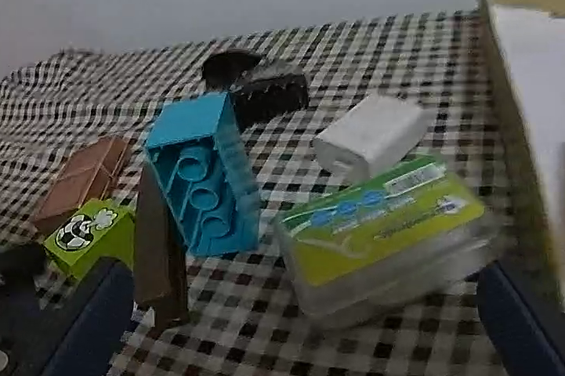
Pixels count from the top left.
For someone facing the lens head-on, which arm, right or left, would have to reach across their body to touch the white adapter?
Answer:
right
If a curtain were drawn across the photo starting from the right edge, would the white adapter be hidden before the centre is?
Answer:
yes
